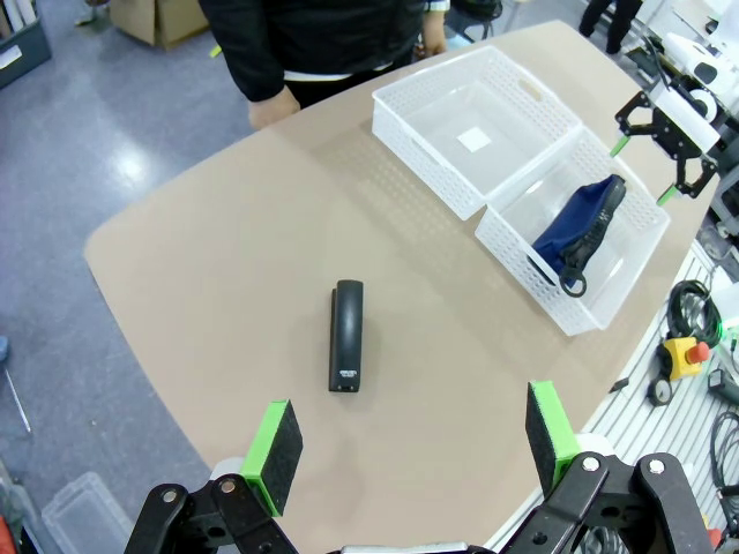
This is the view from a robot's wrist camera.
Question: What does the stapler measure lengthwise? Tell me briefly.
Answer: Somewhere around 11.6 centimeters.

Question: How wide must the gripper open to fit around the stapler? Tell me briefly.
Answer: Looks like 3.3 centimeters.

Question: how far away is the stapler from the camera in this shot
Tell me briefly.
Answer: 42.1 centimeters or so.

